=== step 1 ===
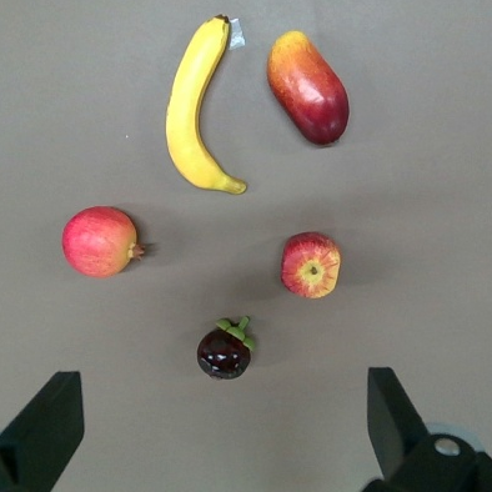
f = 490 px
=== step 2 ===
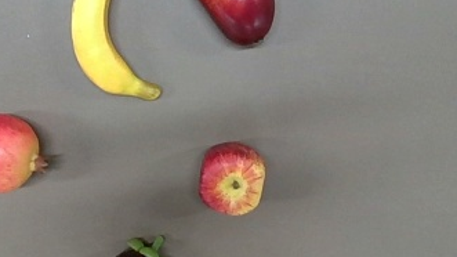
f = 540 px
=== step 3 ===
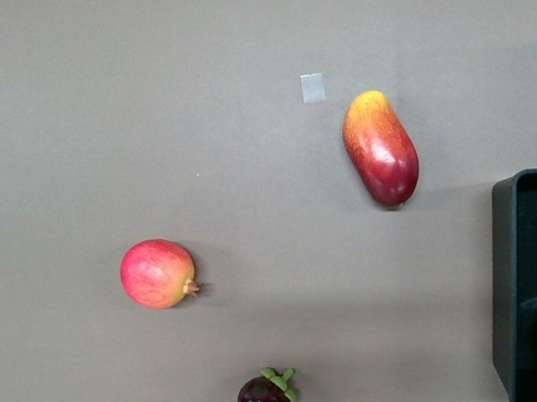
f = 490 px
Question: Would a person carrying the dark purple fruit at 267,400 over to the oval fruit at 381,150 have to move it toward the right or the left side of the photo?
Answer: right

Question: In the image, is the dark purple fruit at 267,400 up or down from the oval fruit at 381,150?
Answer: down

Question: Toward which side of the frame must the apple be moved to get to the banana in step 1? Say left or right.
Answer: left

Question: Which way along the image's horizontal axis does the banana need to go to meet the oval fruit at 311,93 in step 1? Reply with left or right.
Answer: right

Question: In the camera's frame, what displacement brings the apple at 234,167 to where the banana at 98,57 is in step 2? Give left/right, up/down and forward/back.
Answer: 12.8 centimetres to the left; 10.4 centimetres up; 0.7 centimetres forward

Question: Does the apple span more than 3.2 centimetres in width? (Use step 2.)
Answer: yes

